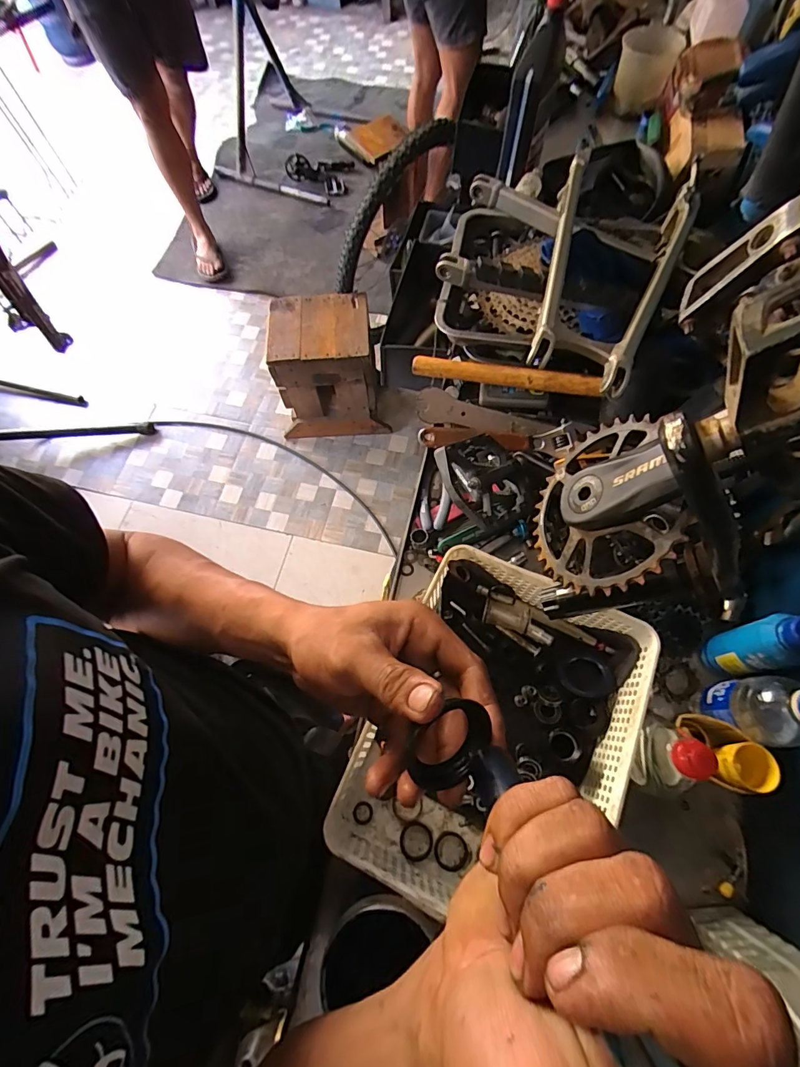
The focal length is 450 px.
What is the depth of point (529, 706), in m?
0.448
